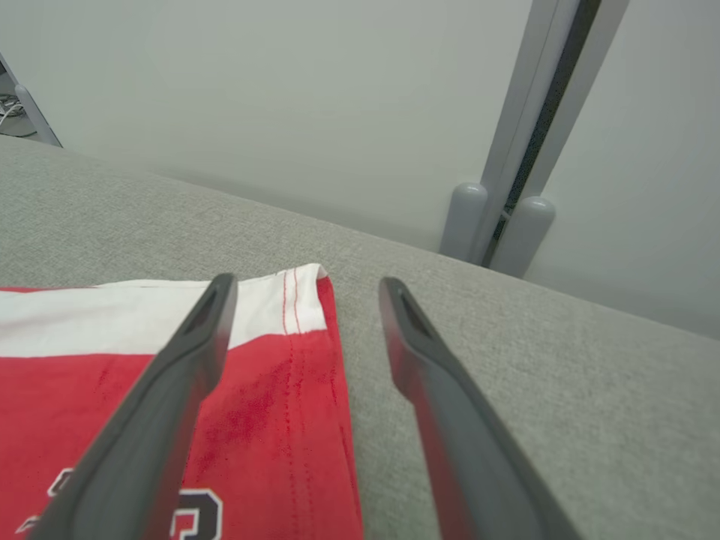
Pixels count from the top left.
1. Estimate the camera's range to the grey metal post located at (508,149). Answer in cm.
approx. 40 centimetres
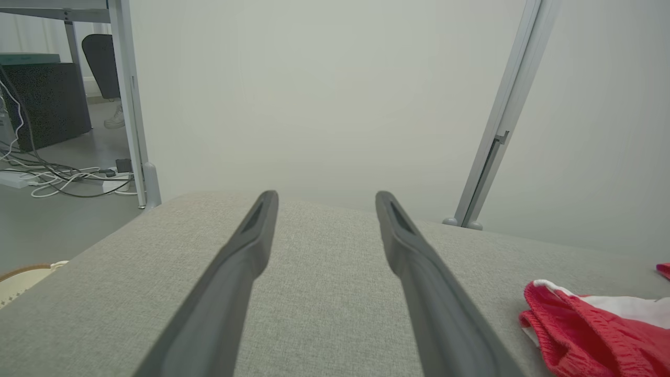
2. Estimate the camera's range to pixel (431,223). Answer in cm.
approx. 46 centimetres
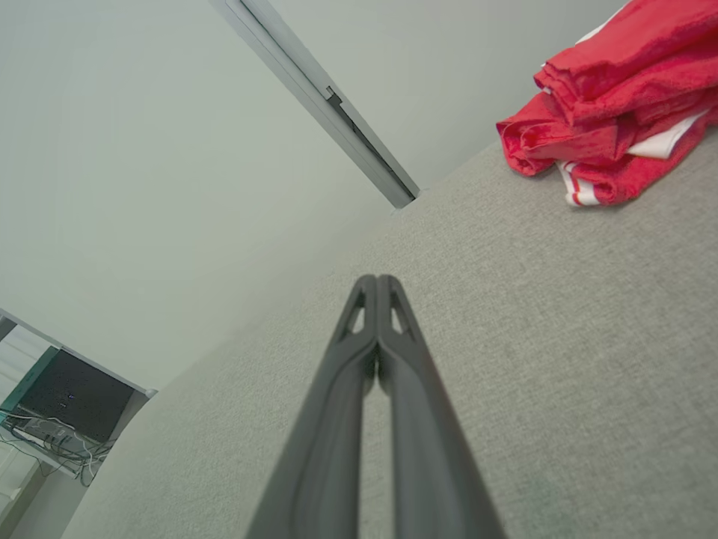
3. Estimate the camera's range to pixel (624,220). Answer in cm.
approx. 20 centimetres
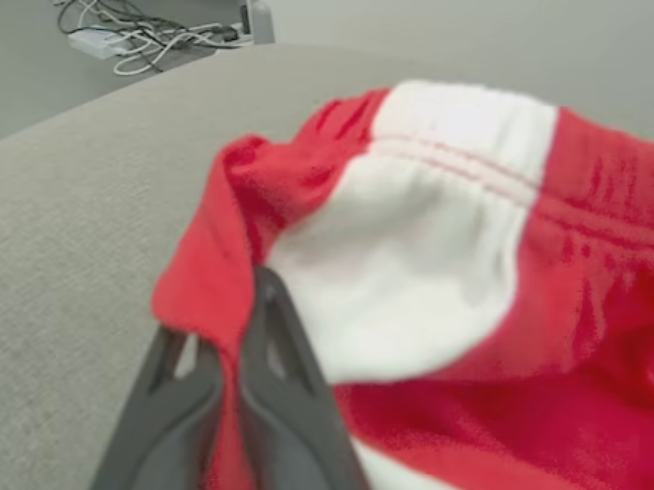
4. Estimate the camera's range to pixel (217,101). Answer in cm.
approx. 48 centimetres
